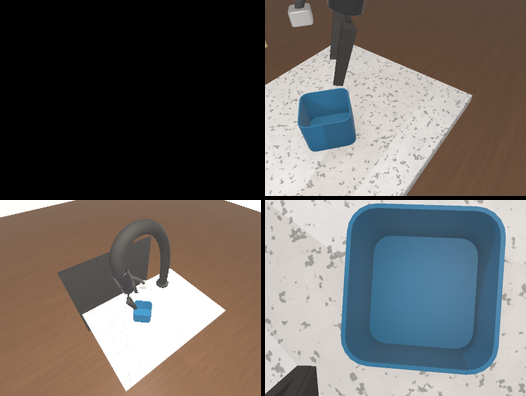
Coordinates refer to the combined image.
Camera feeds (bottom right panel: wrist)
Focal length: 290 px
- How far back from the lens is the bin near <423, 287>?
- 10.7 in
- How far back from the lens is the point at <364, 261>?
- 9.4 in
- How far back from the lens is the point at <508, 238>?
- 10.5 in
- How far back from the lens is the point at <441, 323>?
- 10.6 in
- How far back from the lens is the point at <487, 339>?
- 8.0 in
